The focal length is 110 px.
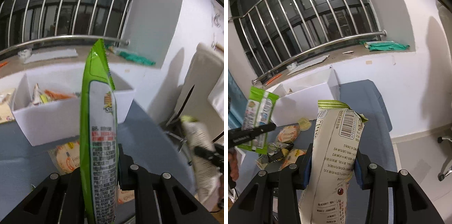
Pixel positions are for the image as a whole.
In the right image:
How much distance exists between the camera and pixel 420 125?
68.6 centimetres

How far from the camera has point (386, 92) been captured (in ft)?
1.76

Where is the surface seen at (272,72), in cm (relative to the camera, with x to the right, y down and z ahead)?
(-75.7, -46.6, 97.9)

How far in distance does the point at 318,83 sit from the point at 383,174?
0.47 metres

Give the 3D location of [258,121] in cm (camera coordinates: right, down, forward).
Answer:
(-17.1, 1.8, 17.4)

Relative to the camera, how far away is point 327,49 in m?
0.86

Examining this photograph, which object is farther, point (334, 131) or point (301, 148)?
point (301, 148)

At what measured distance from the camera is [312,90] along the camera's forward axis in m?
0.28

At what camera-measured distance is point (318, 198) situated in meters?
0.06

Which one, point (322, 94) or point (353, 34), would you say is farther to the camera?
point (353, 34)

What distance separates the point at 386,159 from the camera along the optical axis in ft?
0.63

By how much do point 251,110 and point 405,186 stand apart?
0.871 feet

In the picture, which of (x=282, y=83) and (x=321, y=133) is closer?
(x=321, y=133)

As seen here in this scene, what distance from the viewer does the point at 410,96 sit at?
534 mm

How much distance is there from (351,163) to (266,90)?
693 mm

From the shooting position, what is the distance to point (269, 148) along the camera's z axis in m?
0.22

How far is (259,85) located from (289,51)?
1.422 ft

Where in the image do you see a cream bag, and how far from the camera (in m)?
(334,152), 0.080 m

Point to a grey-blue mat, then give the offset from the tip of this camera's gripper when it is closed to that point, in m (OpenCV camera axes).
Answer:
[376, 120], offset (0.110, -0.022, 0.152)
